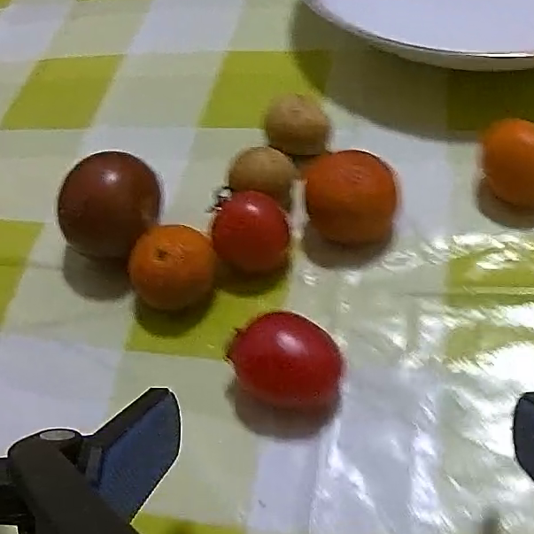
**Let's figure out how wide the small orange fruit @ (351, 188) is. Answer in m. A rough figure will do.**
About 0.03 meters.

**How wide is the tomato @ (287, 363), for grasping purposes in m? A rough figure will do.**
About 0.04 meters.

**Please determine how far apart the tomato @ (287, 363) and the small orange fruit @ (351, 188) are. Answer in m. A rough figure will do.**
About 0.07 meters.

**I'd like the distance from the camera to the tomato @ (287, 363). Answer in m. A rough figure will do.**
About 0.19 meters.

